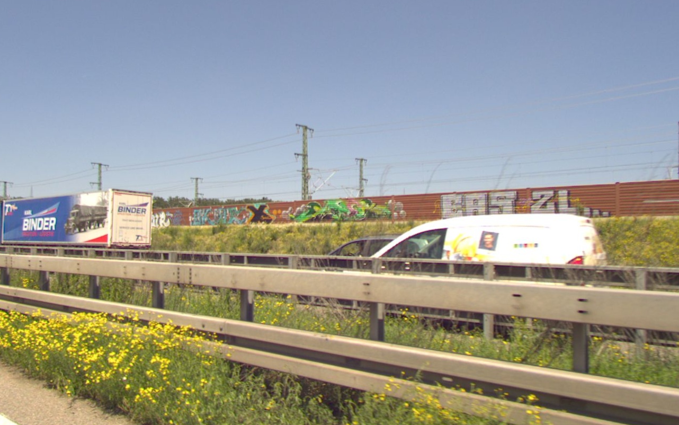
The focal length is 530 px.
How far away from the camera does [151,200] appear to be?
25.7 metres

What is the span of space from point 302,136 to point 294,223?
14790 mm

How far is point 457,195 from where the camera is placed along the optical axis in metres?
39.5

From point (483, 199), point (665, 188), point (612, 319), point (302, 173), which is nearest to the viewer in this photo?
point (612, 319)

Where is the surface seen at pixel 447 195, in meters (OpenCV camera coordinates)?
(7.73, -1.20, 39.97)

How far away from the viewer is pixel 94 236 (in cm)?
2676

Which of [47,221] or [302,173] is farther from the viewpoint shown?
[302,173]

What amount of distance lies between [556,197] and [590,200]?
74.0 inches

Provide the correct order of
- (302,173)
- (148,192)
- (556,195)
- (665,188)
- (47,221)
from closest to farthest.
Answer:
(148,192), (47,221), (665,188), (556,195), (302,173)

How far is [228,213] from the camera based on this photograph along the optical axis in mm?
53071

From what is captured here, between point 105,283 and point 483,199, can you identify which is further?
point 483,199

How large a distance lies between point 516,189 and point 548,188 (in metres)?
1.93

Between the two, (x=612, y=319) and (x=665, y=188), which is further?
(x=665, y=188)

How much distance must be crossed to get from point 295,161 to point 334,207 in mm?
14365

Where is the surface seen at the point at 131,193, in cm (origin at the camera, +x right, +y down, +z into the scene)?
(-1013, -91, 2478)

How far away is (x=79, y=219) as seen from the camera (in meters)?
27.7

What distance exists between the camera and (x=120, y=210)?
2545cm

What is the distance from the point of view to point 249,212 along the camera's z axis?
2019 inches

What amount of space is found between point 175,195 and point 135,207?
251 cm

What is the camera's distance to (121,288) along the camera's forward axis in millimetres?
7583

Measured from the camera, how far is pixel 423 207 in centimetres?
4092

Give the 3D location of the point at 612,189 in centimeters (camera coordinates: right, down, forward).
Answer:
(1620, -128, 3411)

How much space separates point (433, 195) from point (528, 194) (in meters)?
6.60
